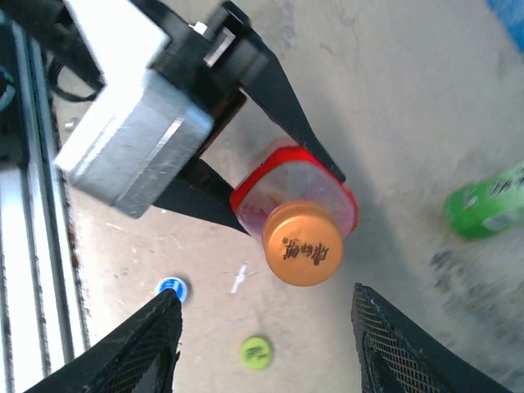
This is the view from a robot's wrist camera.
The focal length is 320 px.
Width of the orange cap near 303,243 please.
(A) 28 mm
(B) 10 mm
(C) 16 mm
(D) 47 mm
A

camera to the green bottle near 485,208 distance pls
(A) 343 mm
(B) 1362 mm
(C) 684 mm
A

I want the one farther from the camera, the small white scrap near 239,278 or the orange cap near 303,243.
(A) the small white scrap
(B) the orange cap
A

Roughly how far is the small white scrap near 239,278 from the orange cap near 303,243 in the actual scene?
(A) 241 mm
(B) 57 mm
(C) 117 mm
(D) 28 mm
A

